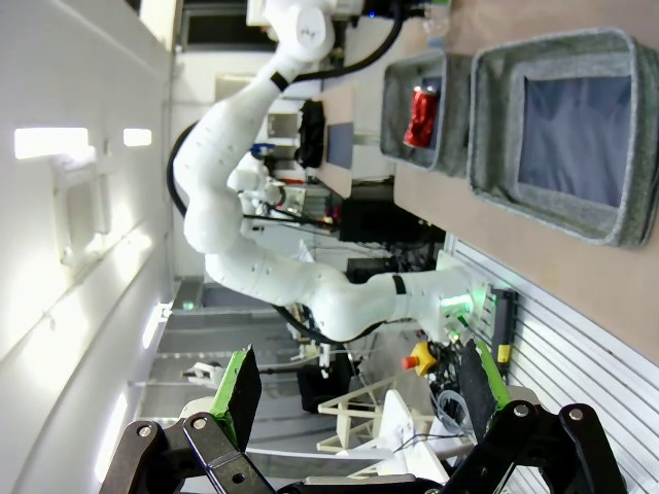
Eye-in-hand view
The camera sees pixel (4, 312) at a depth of 1.4 meters.
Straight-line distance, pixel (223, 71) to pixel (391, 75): 5.7 meters.
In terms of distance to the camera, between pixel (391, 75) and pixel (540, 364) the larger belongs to pixel (391, 75).
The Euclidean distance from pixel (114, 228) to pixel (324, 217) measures 2.3 meters.
